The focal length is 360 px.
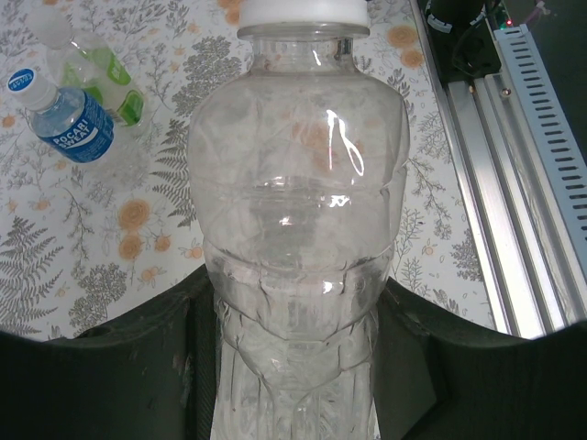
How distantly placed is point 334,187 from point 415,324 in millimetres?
35

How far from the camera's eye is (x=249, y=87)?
8.0cm

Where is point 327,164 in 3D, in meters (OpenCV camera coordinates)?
(0.008, -0.012, 0.076)

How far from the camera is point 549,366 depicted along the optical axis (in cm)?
3.8

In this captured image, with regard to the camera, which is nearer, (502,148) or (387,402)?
(387,402)

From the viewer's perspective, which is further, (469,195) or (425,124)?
(425,124)

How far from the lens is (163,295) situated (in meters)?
0.102

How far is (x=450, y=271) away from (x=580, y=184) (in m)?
0.165

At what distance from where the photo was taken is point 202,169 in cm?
8.4

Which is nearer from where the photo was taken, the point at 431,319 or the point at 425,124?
the point at 431,319

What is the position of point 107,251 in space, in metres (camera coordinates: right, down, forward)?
(-0.211, 0.036, 0.414)

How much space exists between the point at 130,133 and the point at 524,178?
459mm

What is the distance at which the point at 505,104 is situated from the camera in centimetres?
41.0

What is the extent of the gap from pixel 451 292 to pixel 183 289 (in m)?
0.306

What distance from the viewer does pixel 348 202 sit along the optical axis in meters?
0.078

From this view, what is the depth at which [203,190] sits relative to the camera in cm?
8.6

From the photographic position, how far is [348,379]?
0.298 feet

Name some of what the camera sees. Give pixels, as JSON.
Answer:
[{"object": "clear bottle", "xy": [298, 230]}]
